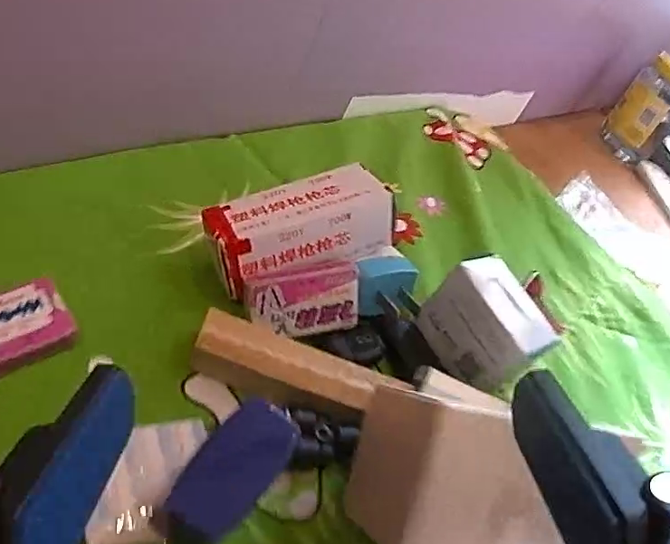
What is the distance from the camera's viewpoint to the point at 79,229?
0.233 metres

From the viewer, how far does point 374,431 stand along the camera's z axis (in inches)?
7.17

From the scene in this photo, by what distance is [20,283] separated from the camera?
204 millimetres

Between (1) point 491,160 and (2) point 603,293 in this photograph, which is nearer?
(2) point 603,293

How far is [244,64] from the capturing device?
29.4 centimetres

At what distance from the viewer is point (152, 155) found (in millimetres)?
282

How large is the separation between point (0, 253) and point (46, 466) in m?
0.165

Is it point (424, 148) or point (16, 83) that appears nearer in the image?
point (16, 83)

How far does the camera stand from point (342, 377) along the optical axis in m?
0.209

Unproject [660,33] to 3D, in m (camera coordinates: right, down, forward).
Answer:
(0.548, -0.383, 0.755)

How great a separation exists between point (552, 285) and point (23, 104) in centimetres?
32.6

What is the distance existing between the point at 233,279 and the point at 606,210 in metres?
0.452

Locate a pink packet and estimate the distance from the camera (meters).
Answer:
(9,330), 0.181 meters

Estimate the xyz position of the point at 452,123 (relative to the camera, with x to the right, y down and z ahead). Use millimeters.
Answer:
(97, -121, 442)

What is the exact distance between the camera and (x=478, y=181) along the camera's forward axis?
39.7cm

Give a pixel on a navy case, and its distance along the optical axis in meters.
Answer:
[231, 475], 0.160 meters

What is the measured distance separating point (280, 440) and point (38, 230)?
0.145m

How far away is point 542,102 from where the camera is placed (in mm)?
637

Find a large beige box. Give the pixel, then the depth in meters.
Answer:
(444,493), 0.159 meters

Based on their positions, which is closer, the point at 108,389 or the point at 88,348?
the point at 108,389
